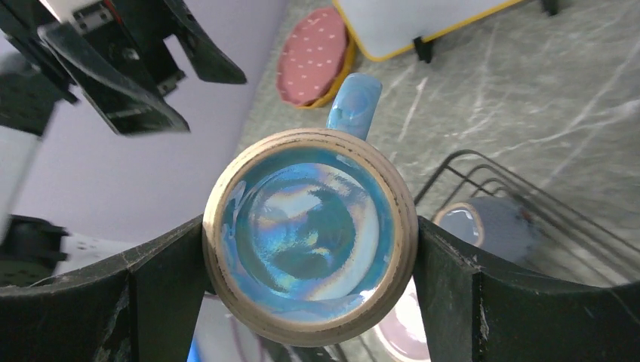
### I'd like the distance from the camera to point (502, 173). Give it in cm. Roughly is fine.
Approximately 37 centimetres.

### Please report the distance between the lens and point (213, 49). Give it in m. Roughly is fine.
Approximately 0.32 metres.

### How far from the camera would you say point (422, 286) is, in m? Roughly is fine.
Approximately 0.12 metres.

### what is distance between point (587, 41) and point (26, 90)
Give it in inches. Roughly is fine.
Approximately 22 inches.

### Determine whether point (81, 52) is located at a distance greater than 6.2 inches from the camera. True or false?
True.

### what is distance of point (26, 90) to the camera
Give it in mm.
Approximately 325 millimetres.

